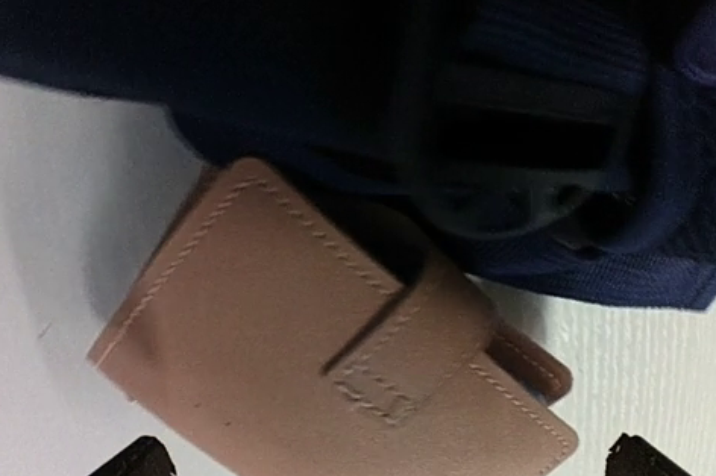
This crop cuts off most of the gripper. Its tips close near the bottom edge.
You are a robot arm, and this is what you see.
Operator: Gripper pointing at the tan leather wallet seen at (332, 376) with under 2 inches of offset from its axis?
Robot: Yes
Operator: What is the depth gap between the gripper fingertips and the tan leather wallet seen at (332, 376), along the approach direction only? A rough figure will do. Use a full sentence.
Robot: Measured along the approach axis, the fingertips are short of the tan leather wallet seen at (332, 376) by 2 centimetres.
